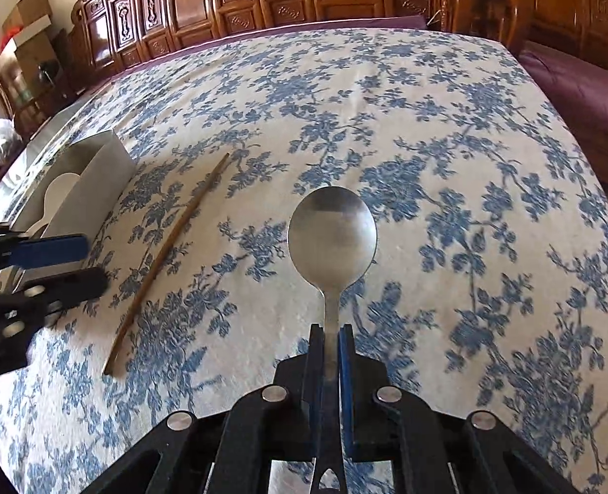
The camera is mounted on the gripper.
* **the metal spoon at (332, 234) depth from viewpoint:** 5.7 in
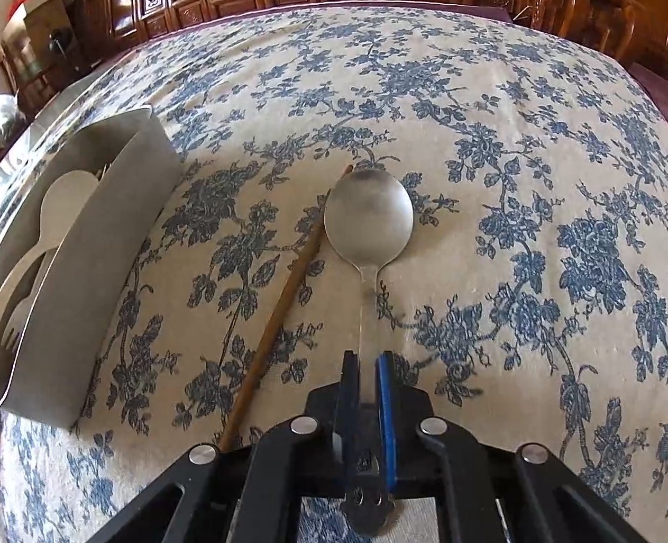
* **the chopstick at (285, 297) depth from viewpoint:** 5.8 in
